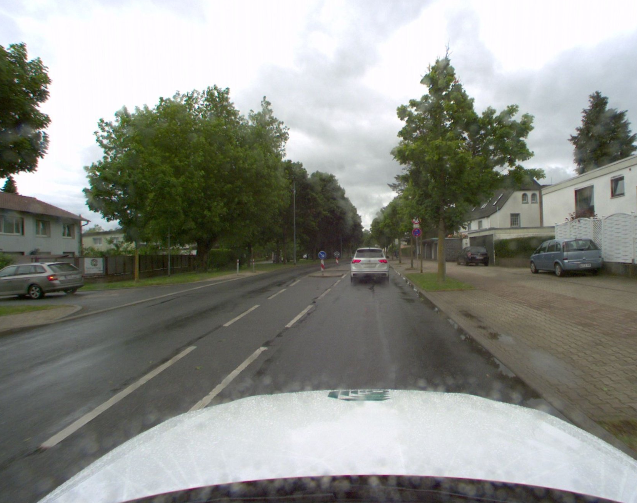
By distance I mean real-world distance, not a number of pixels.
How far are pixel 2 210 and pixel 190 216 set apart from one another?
1726cm

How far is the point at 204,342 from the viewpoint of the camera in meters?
6.30

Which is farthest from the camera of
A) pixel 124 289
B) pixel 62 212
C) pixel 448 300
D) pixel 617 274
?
pixel 62 212

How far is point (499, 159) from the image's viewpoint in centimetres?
1474

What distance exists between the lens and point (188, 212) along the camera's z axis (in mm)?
28241

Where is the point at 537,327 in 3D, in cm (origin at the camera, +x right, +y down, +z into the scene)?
(396, 136, 639)

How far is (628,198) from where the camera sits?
2107cm

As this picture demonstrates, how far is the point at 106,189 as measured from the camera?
1901cm

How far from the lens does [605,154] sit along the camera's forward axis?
3534 cm

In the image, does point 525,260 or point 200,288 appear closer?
point 200,288

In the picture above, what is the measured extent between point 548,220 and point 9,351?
118ft

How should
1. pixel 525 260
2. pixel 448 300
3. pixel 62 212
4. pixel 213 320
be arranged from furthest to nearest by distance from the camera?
pixel 62 212 → pixel 525 260 → pixel 448 300 → pixel 213 320

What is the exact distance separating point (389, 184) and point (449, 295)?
53190 mm

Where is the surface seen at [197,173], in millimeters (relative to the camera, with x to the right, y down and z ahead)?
(-7729, -4991, 25075)

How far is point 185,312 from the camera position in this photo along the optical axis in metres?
9.43

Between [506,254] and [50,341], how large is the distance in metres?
26.2

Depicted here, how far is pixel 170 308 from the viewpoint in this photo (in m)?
10.1

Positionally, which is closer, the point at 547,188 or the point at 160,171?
the point at 160,171

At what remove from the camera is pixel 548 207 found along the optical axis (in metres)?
31.5

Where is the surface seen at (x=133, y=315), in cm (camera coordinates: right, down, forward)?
(-424, 146, 914)

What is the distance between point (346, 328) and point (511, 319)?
3.33 meters

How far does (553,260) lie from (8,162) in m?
19.3

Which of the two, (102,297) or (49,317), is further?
(102,297)
